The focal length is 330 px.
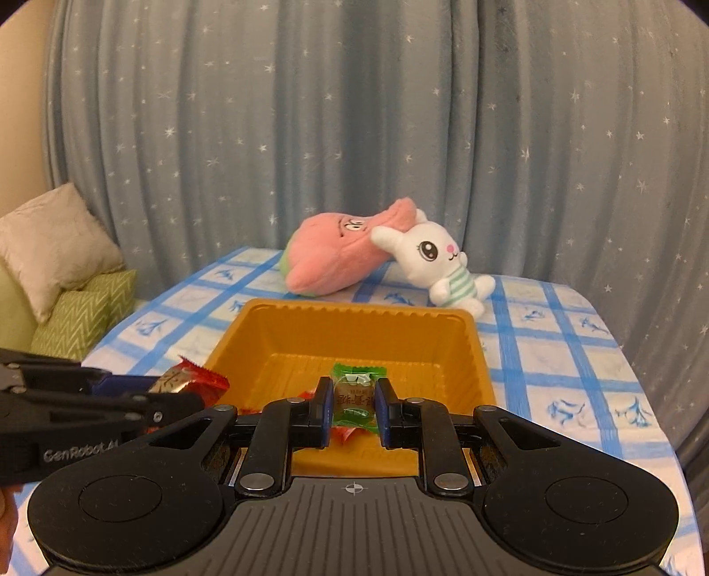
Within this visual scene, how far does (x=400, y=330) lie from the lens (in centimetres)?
38.3

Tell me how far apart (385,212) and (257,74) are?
49.0 cm

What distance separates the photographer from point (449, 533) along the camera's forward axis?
0.141 ft

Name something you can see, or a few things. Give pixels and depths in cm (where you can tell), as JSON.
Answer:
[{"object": "green-wrapped candy", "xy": [357, 393], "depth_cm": 13.2}, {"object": "red wrapper", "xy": [343, 436]}]

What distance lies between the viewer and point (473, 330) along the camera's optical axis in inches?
13.51

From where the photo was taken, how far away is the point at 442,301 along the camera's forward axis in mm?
444

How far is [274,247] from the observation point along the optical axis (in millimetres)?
799

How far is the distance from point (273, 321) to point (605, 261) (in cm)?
72.4

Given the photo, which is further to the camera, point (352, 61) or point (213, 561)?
point (352, 61)

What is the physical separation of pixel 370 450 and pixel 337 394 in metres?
0.17

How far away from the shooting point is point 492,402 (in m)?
0.26

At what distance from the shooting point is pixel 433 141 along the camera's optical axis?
0.56 m

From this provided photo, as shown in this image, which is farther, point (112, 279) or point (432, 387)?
point (112, 279)

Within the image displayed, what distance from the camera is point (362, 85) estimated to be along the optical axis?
62.4cm

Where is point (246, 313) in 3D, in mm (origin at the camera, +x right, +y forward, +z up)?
(-126, 376, -9)

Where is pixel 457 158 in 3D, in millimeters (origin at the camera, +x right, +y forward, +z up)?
(204, 588, 293)

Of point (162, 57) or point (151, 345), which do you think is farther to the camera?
point (162, 57)

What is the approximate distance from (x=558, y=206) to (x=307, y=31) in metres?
0.67
